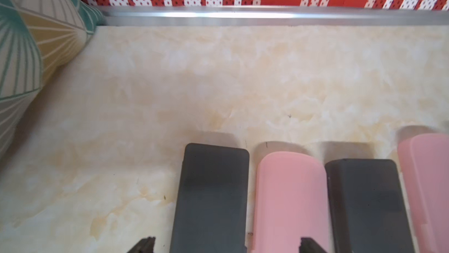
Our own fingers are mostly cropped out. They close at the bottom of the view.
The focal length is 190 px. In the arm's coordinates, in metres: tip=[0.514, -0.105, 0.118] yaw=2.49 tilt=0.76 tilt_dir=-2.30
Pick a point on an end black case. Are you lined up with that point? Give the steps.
End black case: at (209, 208)
Going straight down, the gripper lands at: (218, 226)
Offset right in the picture ≈ -0.009 m
Offset up in the picture ≈ 0.016 m
Picture right, in the arm's axes = (cos(yaw), sin(yaw)) = (cos(2.49), sin(2.49)) = (-0.795, 0.606)
Picture up, in the arm's axes = (-sin(yaw), cos(yaw)) = (-0.606, -0.795)
Move = offset right × picture right + offset up × picture up = -0.009 × (-0.795, 0.606) + 0.016 × (-0.606, -0.795) = (-0.003, -0.018) m
Target = tip + move = (0.514, -0.105) + (-0.003, -0.018) = (0.511, -0.123) m
Length of the move = √((-0.003)² + (-0.018)²) = 0.018 m
Lined up (within 0.02 m)? 0.018 < 0.02, so yes
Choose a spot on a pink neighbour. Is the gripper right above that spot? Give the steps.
Pink neighbour: at (286, 208)
Going straight down, the gripper lands at: (218, 226)
Offset right in the picture ≈ 0.069 m
Offset up in the picture ≈ 0.015 m
Picture right, in the arm's axes = (cos(yaw), sin(yaw)) = (cos(2.49), sin(2.49)) = (-0.795, 0.606)
Picture up, in the arm's axes = (-sin(yaw), cos(yaw)) = (-0.606, -0.795)
Move = offset right × picture right + offset up × picture up = 0.069 × (-0.795, 0.606) + 0.015 × (-0.606, -0.795) = (-0.064, 0.030) m
Target = tip + move = (0.514, -0.105) + (-0.064, 0.030) = (0.450, -0.075) m
Length of the move = √((-0.064)² + 0.030²) = 0.071 m
Lined up (within 0.02 m)? 0.071 ≥ 0.02, so no
